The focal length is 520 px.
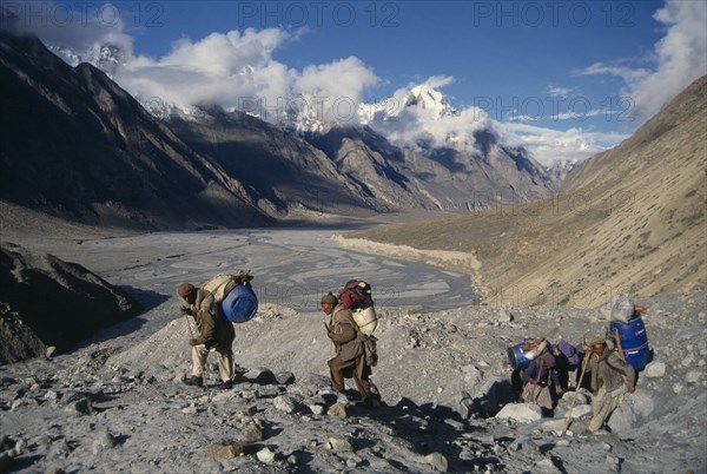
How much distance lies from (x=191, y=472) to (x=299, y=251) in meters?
67.6

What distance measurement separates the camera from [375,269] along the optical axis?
54.5 m

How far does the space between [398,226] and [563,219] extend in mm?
36709

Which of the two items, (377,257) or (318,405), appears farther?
(377,257)

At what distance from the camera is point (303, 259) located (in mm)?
61969

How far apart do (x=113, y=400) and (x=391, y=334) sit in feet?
21.3

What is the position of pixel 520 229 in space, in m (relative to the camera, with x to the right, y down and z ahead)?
(16.42, -0.75, 51.28)

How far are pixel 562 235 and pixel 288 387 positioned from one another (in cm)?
3498

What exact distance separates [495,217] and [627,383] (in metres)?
54.3

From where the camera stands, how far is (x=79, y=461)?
473 cm

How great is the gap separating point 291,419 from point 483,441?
2480mm

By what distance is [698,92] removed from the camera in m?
79.9

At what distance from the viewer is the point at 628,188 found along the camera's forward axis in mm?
39625

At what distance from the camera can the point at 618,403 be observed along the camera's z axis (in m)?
7.12

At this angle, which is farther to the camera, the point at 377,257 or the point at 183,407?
the point at 377,257

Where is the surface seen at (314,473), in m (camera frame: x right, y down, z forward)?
(-0.34, 2.05, 4.52)

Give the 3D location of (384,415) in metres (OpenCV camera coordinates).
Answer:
(0.40, 2.30, 6.71)

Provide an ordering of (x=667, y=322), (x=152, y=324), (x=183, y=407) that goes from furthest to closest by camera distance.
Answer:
(x=152, y=324)
(x=667, y=322)
(x=183, y=407)

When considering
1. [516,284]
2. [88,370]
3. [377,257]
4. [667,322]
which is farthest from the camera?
[377,257]

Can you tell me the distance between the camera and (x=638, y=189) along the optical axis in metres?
36.5

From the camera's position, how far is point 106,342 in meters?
21.2

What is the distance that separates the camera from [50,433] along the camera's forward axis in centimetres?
535

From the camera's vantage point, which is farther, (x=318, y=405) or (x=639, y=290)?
(x=639, y=290)
